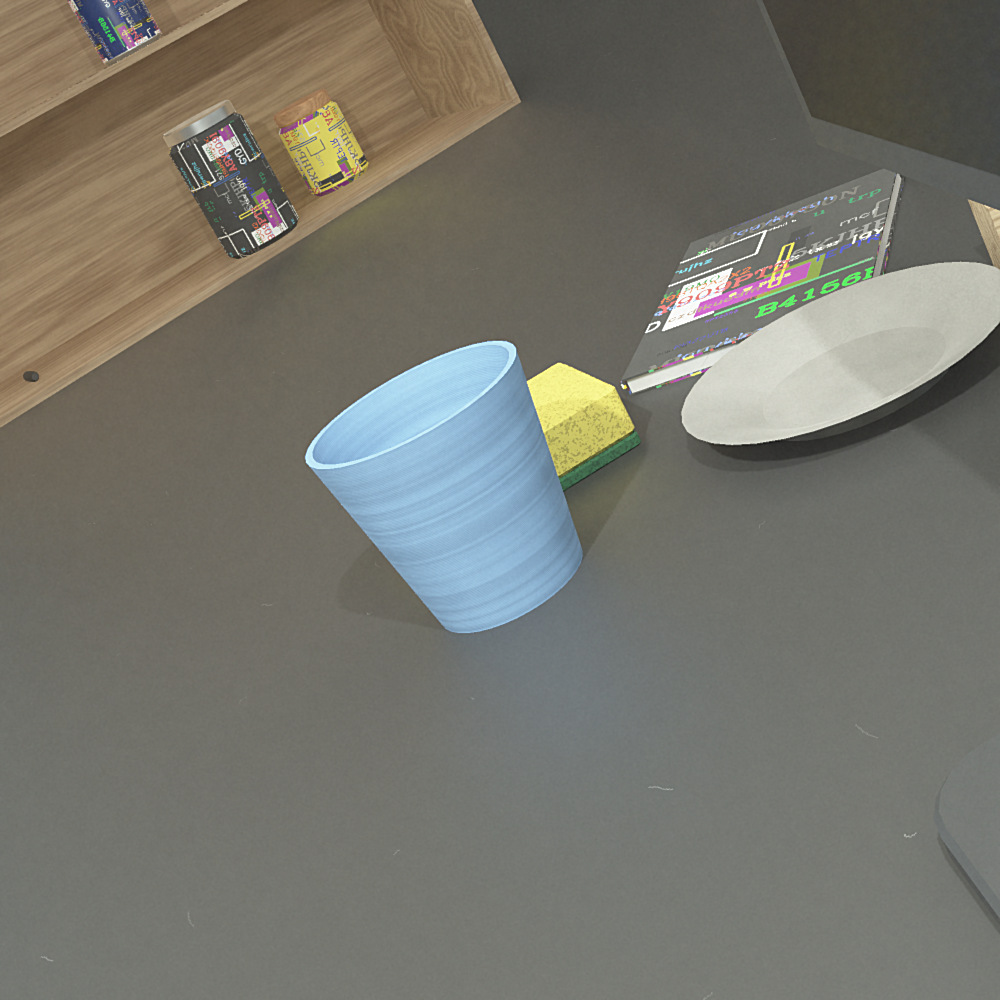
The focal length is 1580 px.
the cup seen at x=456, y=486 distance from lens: 57.5 cm.
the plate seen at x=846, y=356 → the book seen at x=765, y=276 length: 13.5 cm.
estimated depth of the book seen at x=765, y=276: 78.9 cm.
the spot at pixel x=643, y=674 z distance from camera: 52.2 cm.
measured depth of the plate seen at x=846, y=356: 66.5 cm.
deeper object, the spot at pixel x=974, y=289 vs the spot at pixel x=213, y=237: The spot at pixel x=213, y=237.
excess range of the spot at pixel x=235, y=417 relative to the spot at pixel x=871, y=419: 50.1 cm.
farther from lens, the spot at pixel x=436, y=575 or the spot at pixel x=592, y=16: The spot at pixel x=592, y=16.
